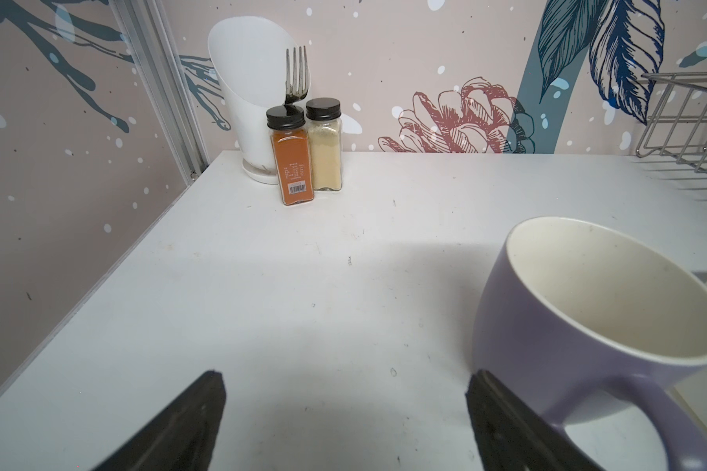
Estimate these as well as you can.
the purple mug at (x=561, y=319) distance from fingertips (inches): 3.5
